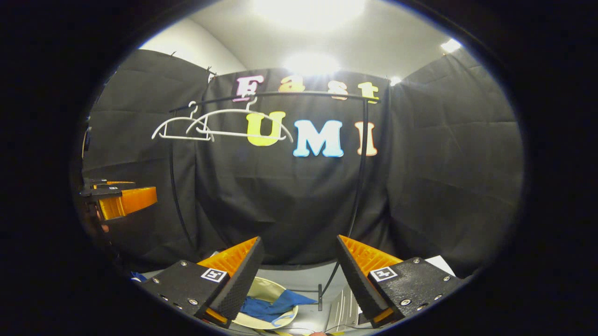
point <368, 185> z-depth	106 cm
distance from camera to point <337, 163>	103 cm
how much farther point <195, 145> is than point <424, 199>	40 cm
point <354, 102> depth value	102 cm
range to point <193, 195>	103 cm
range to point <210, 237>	108 cm
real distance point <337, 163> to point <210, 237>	134 cm
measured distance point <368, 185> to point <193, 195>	144 cm
